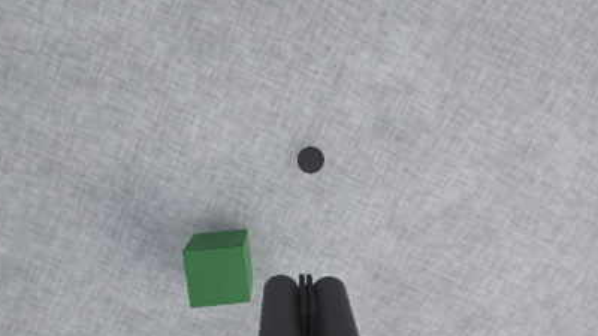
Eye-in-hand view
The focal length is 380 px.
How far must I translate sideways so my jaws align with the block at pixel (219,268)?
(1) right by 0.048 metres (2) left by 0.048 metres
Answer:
2
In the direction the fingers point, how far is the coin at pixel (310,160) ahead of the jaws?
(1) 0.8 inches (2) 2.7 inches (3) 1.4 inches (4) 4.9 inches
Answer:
4
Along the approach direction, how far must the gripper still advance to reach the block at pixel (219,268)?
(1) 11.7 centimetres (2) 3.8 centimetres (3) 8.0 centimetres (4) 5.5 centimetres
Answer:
3
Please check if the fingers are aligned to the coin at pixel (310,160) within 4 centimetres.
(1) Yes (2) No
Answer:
1
